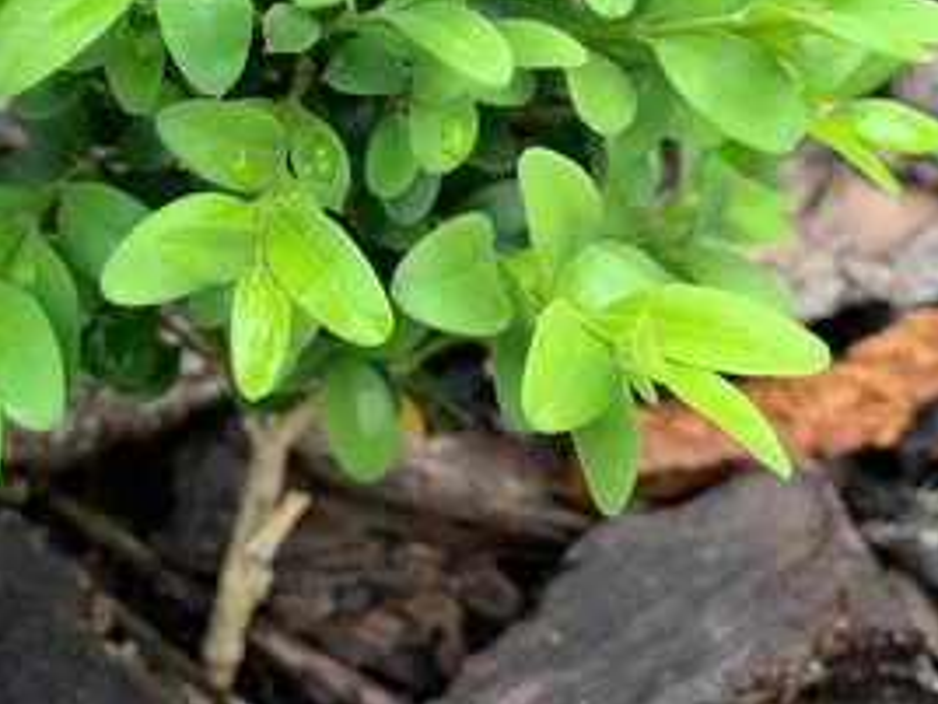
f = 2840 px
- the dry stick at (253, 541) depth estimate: 40 cm
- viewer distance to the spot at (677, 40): 34 cm
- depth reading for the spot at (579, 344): 32 cm
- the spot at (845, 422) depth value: 43 cm
